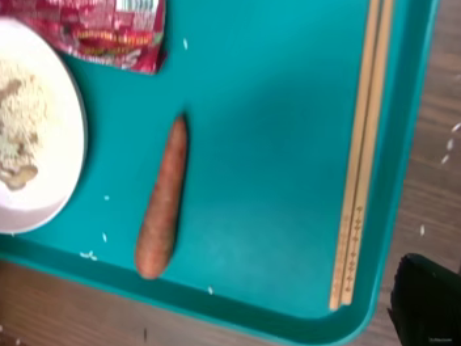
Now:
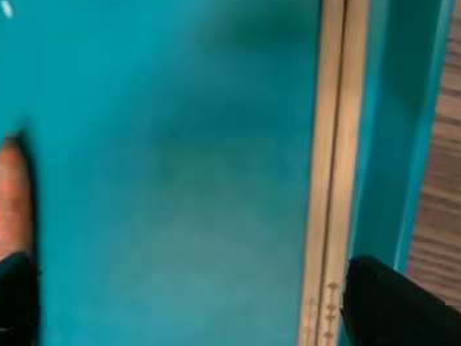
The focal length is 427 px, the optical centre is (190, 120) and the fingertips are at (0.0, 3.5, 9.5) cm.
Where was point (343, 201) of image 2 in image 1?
[368, 161]
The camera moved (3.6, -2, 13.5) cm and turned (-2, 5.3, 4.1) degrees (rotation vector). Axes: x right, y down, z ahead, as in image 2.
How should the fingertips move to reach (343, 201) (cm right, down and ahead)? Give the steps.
Match in image 1: (368, 161)
Lens distortion: small
With the camera's turn undone = (368, 161) rotated by (2, -5.3, -4.1) degrees = (325, 134)
Disparity in y = 134 - 201 = -67 px
Pixels from centre = 134 - 120 = 14 px
Depth = (focal length * move down - pixels from centre * move ahead) / disparity = (427 * (-2) - 14 * 13.5) / (-67) = (-854 - 189) / (-67) = -1043 / (-67) = 15.6 cm
Right of the camera = (x - centre x) * depth / focal length = (343 - 190) * 15.6 / 427 = 5.6 cm
Down from the camera = (y - centre y) * depth / focal length = (201 - 120) * 15.6 / 427 = 3.0 cm
Offset = (right, down, depth) - fingertips = (5.6, 3.0, 15.6) - (0.0, 3.5, 9.5) = (5.6, -0.5, 6.1) cm
Would the fingertips close on that exact spot? no
